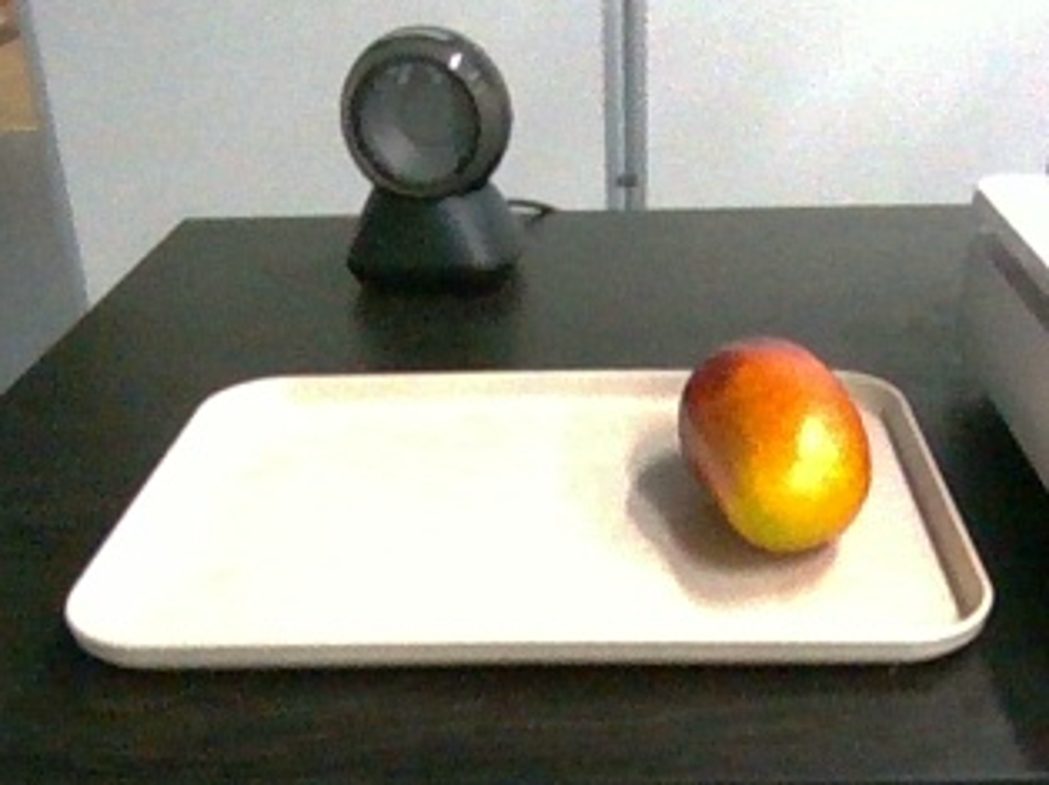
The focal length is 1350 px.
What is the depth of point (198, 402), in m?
0.61
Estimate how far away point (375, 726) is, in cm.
40.0
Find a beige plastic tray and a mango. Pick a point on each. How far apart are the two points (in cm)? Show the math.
Beige plastic tray: at (332, 516), depth ≈ 51.1 cm
Mango: at (770, 429), depth ≈ 45.7 cm
Offset across the image ≈ 16.2 cm
Depth offset = 51.1 - 45.7 = 5.4 cm
Distance = √(offset across the image² + depth offset²) = √(16.2² + 5.4²) = 17.1 cm
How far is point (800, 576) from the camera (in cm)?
46.4
